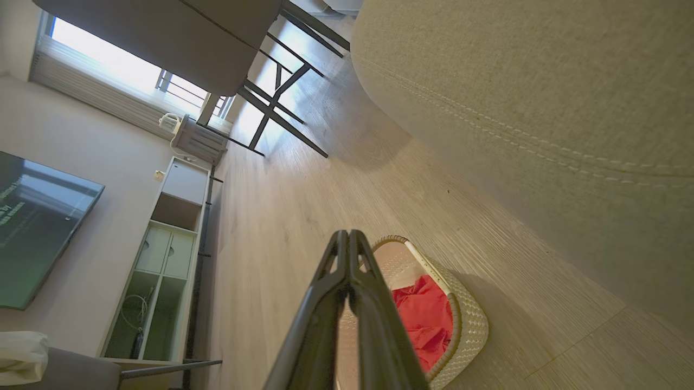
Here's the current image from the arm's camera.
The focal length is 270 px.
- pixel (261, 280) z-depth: 4.0 ft
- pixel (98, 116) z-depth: 9.8 ft
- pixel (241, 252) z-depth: 5.2 ft
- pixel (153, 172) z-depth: 9.2 ft
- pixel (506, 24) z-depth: 0.6 ft
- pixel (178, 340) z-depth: 4.7 ft
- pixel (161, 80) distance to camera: 10.5 ft
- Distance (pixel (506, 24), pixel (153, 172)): 11.1 ft
